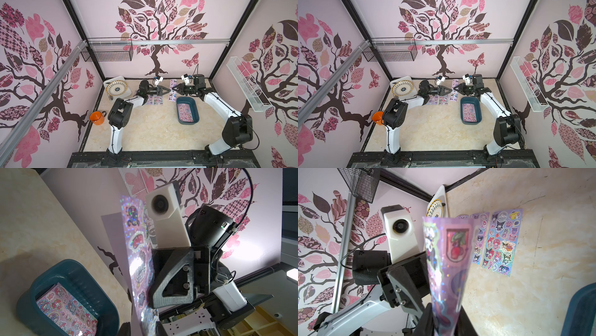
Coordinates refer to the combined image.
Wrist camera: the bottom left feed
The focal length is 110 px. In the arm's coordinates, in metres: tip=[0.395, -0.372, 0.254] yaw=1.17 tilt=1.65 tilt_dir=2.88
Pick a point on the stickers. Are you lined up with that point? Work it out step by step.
Stickers: at (138, 265)
Where the gripper would land, going straight down: (140, 328)
Offset right in the picture ≈ -0.043 m
Offset up in the picture ≈ 0.007 m
Picture right, in the arm's axes = (cos(yaw), sin(yaw)) = (cos(1.17), sin(1.17)) = (0.390, 0.921)
Picture up, in the arm's axes = (-sin(yaw), cos(yaw)) = (-0.921, 0.390)
Move = offset right * picture right + offset up * picture up = -0.043 * (0.390, 0.921) + 0.007 * (-0.921, 0.390) = (-0.023, -0.037) m
Goal = tip + move = (0.395, -0.372) + (-0.023, -0.037) = (0.372, -0.409) m
Distance to move = sqrt((-0.023)^2 + (-0.037)^2) = 0.044 m
Lined up (within 0.02 m)? 0.044 >= 0.02, so no
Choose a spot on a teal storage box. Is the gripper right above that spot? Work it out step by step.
Teal storage box: at (30, 290)
Where the gripper would land, going straight down: (140, 328)
Offset right in the picture ≈ -0.081 m
Offset up in the picture ≈ 0.089 m
Picture right, in the arm's axes = (cos(yaw), sin(yaw)) = (cos(1.17), sin(1.17)) = (0.390, 0.921)
Picture up, in the arm's axes = (-sin(yaw), cos(yaw)) = (-0.921, 0.390)
Move = offset right * picture right + offset up * picture up = -0.081 * (0.390, 0.921) + 0.089 * (-0.921, 0.390) = (-0.114, -0.040) m
Goal = tip + move = (0.395, -0.372) + (-0.114, -0.040) = (0.281, -0.412) m
Distance to move = sqrt((-0.114)^2 + (-0.040)^2) = 0.121 m
Lined up (within 0.02 m)? 0.121 >= 0.02, so no
